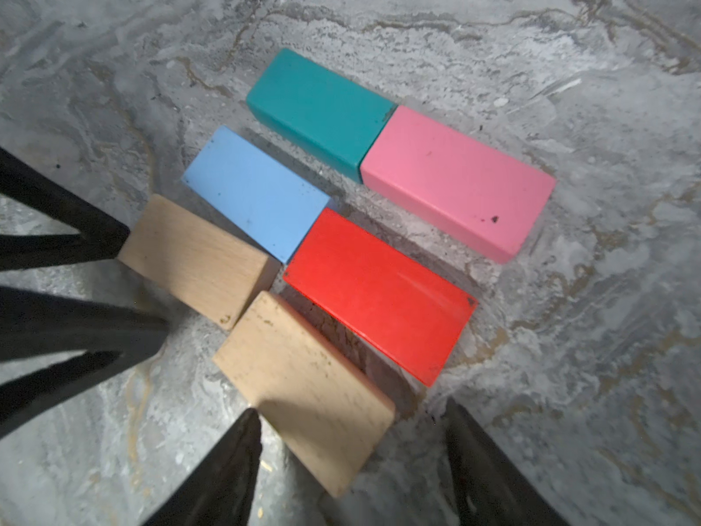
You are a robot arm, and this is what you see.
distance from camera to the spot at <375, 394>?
Approx. 3.5 inches

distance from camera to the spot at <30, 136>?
Approx. 6.2 inches

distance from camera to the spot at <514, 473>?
Approx. 2.6 inches

